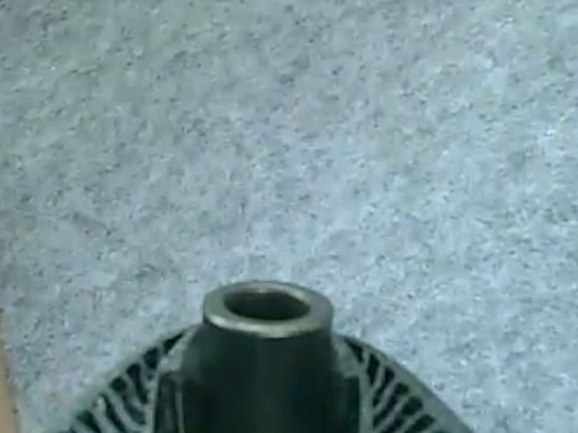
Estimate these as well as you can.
Weighing the spot at pixel (391, 331) against the spot at pixel (289, 68) for camera distance, the nearer is the spot at pixel (391, 331).
Of the spot at pixel (488, 402) and the spot at pixel (145, 156), the one nearer the lens is the spot at pixel (488, 402).
The camera sees the spot at pixel (333, 52) at a depth of 28 cm.
distance from the spot at pixel (297, 310) to the spot at pixel (264, 257) is roughly 12 cm
The photo places the spot at pixel (264, 257) at a depth of 24 cm.
